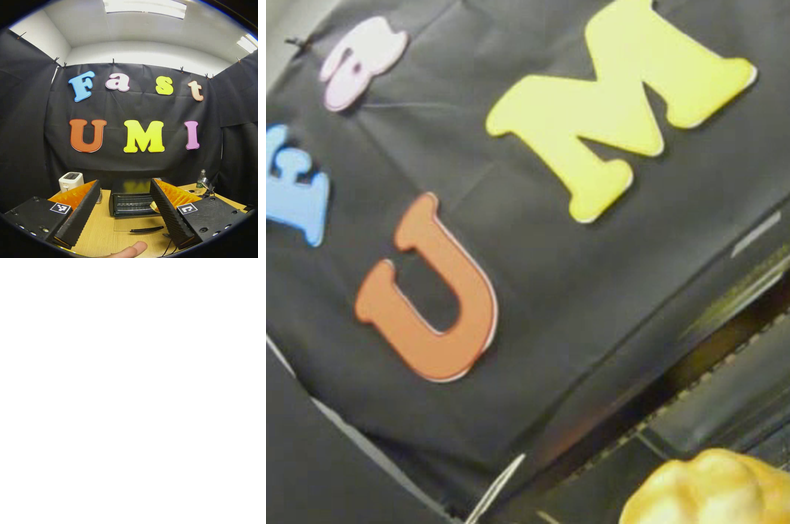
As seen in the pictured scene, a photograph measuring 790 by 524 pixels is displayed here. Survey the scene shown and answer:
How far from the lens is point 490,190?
0.805 metres

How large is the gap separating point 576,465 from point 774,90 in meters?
0.589

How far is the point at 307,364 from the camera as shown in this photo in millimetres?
1047

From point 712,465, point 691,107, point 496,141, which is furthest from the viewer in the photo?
point 496,141

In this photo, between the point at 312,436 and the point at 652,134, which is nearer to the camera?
the point at 652,134

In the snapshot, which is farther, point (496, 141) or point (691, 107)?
point (496, 141)

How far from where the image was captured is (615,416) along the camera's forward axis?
0.213m

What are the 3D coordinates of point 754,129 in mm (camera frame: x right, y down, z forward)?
(282, -216, 574)

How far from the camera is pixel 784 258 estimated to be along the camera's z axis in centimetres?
18.0

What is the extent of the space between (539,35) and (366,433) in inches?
38.37

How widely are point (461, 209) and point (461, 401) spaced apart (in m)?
0.393

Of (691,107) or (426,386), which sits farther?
(426,386)

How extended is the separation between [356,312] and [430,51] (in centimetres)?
60.3

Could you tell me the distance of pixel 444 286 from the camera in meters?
0.857

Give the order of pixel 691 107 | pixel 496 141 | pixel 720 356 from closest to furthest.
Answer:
pixel 720 356 < pixel 691 107 < pixel 496 141

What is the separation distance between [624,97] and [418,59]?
0.475 metres

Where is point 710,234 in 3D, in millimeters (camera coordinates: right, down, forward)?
(243, -48, 615)

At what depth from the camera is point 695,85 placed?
617mm

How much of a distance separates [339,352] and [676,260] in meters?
0.766

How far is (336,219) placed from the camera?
97.7 centimetres

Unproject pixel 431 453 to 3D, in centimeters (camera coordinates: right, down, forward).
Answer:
(-23.8, 44.1, 95.4)

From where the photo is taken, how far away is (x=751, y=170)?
580mm

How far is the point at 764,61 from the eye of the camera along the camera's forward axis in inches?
22.00
